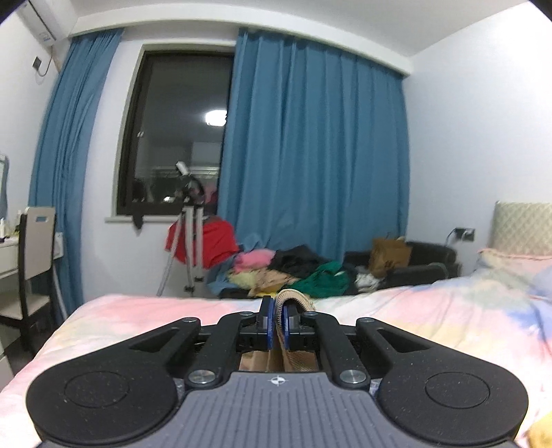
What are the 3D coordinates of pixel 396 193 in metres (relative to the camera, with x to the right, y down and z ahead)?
(1.025, -0.412, 2.035)

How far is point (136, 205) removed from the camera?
164.4 centimetres

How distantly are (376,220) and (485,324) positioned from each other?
5.050 ft

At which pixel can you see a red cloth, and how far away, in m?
(217,241), 1.400 m

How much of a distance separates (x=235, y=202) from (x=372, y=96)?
5.043 ft

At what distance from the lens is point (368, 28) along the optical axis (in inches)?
60.04

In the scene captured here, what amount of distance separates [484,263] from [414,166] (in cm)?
116.3

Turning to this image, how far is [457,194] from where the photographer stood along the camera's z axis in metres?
1.512

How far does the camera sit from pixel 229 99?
1655 millimetres

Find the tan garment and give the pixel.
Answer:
(281, 299)

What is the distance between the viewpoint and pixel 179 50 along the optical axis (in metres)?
1.594

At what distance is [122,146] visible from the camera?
156.7cm

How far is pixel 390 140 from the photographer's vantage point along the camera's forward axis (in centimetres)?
196.6

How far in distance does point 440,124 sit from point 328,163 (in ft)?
3.328

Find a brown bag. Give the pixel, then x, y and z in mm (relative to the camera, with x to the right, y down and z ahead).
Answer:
(388, 255), at (804, 109, 1745)

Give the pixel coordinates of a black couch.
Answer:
(428, 262)

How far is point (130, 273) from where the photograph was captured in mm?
1577

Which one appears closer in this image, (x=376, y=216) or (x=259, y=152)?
(x=259, y=152)

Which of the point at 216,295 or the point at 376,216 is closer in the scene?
the point at 216,295

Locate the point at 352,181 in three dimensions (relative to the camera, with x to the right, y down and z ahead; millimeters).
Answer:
(581, -460, 1914)
